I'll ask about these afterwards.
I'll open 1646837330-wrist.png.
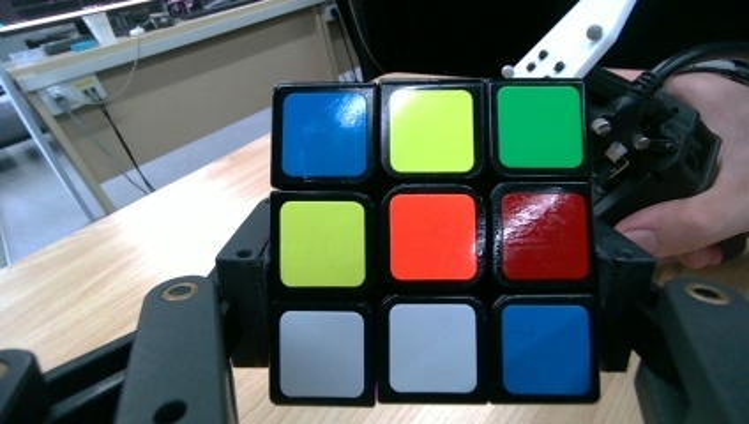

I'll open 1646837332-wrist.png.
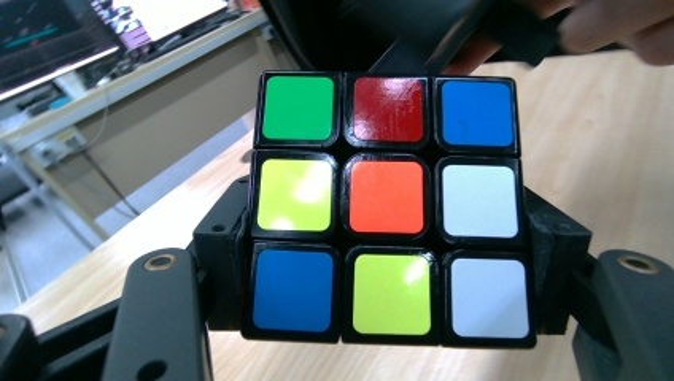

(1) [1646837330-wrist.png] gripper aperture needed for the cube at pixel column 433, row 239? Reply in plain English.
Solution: 6.3 cm, roughly.
